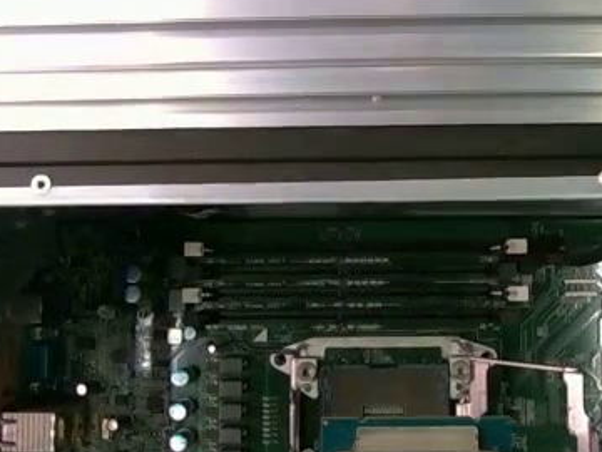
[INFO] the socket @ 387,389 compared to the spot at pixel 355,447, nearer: the spot at pixel 355,447
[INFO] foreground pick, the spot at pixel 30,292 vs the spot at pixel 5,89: the spot at pixel 30,292
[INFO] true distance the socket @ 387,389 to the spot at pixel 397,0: 195 mm
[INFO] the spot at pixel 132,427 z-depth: 314 mm
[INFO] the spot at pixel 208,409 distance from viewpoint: 308 mm
